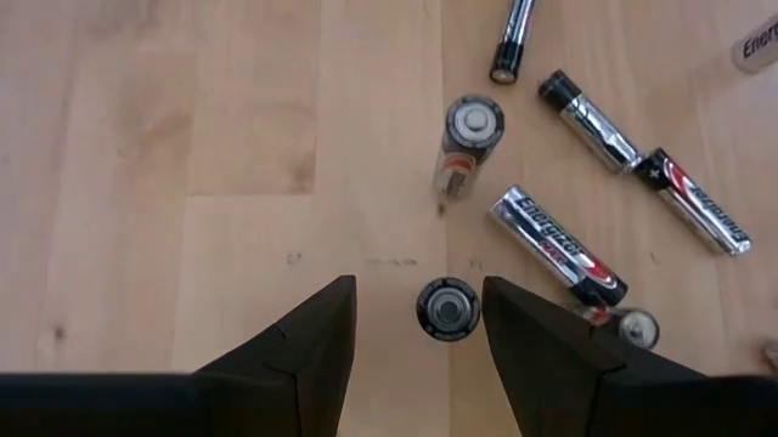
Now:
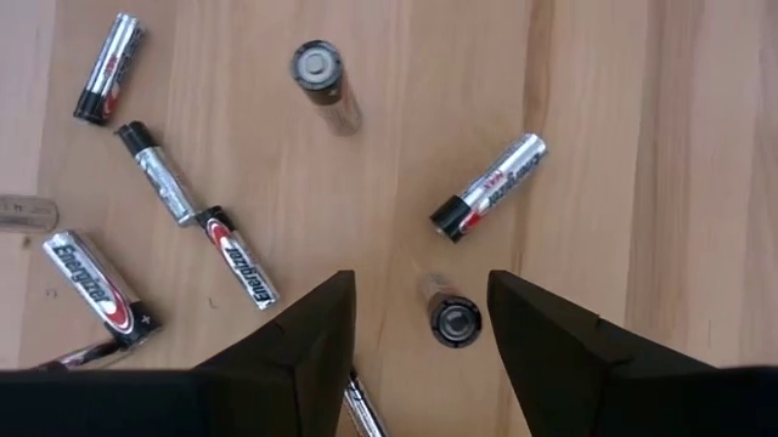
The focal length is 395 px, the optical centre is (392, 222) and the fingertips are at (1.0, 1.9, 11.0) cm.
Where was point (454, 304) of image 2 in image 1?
out of view
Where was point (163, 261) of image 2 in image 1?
[592, 217]
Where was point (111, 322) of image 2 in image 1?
[594, 276]
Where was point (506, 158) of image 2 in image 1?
out of view
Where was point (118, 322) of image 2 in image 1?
[600, 276]
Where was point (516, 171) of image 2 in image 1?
out of view
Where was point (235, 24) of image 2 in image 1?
out of view
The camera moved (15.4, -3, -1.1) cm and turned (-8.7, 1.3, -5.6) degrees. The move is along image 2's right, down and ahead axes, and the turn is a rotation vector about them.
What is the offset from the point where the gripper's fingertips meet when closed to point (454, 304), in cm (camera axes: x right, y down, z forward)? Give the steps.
In image 1: out of view, so can't triangulate
Estimated depth ≈ 9.3 cm
Right of the camera = (x − centre x) × depth ÷ focal length = (454 − 392) × 9.3 ÷ 395 = 1.5 cm
Down from the camera = (y − centre y) × depth ÷ focal length = (304 − 222) × 9.3 ÷ 395 = 1.9 cm
Offset = (right, down, depth) − fingertips = (1.5, 1.9, 9.3) − (1.0, 1.9, 11.0) = (0.5, 0.0, -1.7) cm
Between the fingers? yes
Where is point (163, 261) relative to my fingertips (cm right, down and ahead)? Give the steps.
In image 1: (592, 217)
Lens distortion: small
Corrected for the turn = (592, 217) rotated by (8.7, -1.3, 5.6) degrees = (585, 176)
Disparity in x = 585 − 163 = 422 px
Pixels from centre = 585 − 392 = 193 px
Depth = (focal length × move right − pixels from centre × move ahead) ÷ disparity = (395 × 15.4 − 193 × (-1.1)) ÷ 422 = (6083 − (-212.3)) ÷ 422 = 6295.3 ÷ 422 = 14.9 cm
Right of the camera = (x − centre x) × depth ÷ focal length = (163 − 392) × 14.9 ÷ 395 = -8.6 cm
Down from the camera = (y − centre y) × depth ÷ focal length = (261 − 222) × 14.9 ÷ 395 = 1.5 cm
Offset = (right, down, depth) − fingertips = (-8.6, 1.5, 14.9) − (1.0, 1.9, 11.0) = (-9.6, -0.4, 3.9) cm
Between the fingers? no
